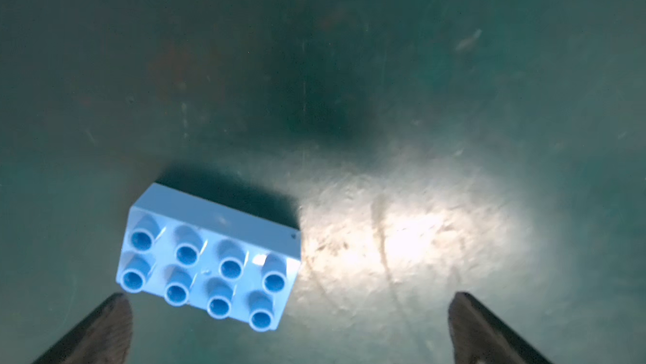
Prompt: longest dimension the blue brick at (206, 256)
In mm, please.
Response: About 59 mm

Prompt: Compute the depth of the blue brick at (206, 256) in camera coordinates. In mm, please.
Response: About 113 mm

